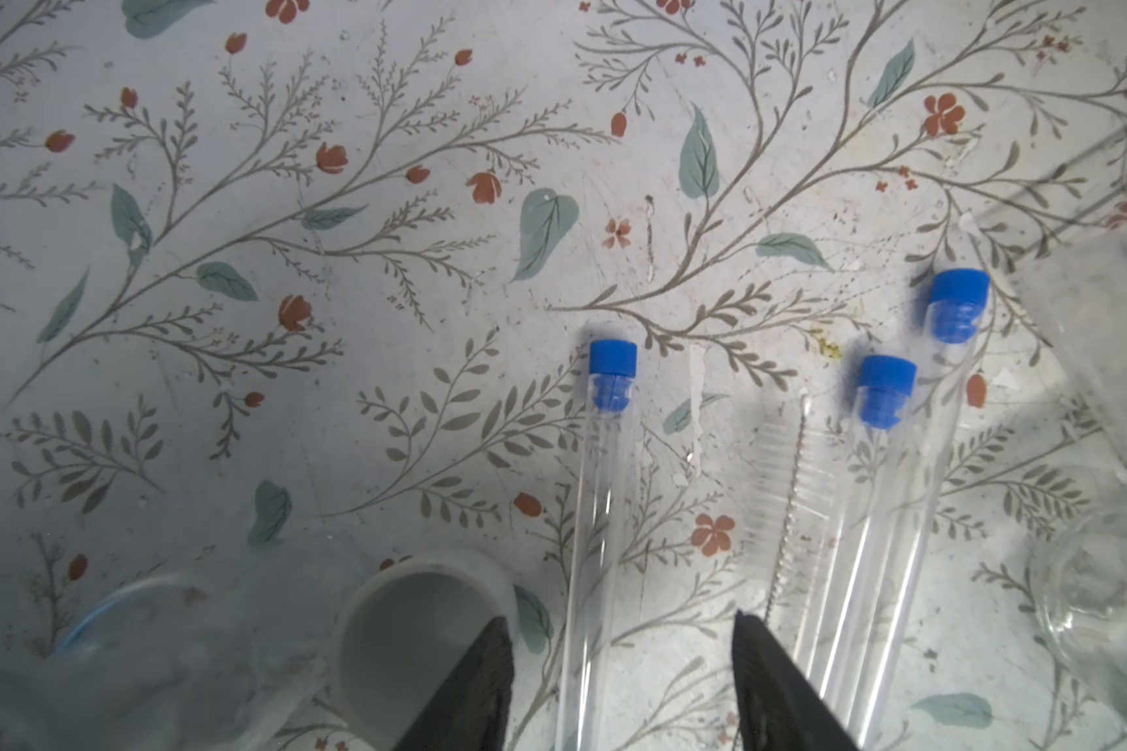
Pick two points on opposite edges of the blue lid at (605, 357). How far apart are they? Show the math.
Actual size ≈ 1.5 cm
Endpoints: (589, 356), (636, 359)
Size in pixels = √((636 - 589)² + (359 - 356)²) = 47 px
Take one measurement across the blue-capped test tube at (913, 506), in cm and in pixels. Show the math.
Actual size ≈ 2.0 cm
Endpoints: (877, 497), (935, 512)
Size in pixels = √((935 - 877)² + (512 - 497)²) = 60 px
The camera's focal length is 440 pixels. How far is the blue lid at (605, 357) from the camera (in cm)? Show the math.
Distance from the camera = focal length · actual size / size in pixels = 440 · 1.5 / 47 = 14.0 cm
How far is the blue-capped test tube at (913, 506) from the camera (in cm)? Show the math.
Distance from the camera = focal length · actual size / size in pixels = 440 · 2.0 / 60 = 14.7 cm
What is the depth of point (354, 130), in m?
0.16
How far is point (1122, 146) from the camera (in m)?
0.16
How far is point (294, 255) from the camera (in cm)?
15.3
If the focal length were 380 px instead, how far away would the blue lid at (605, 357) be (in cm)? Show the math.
Distance from the camera = focal length · actual size / size in pixels = 380 · 1.5 / 47 = 12.1 cm
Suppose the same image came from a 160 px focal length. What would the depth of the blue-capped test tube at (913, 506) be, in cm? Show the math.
Distance from the camera = focal length · actual size / size in pixels = 160 · 2.0 / 60 = 5.3 cm
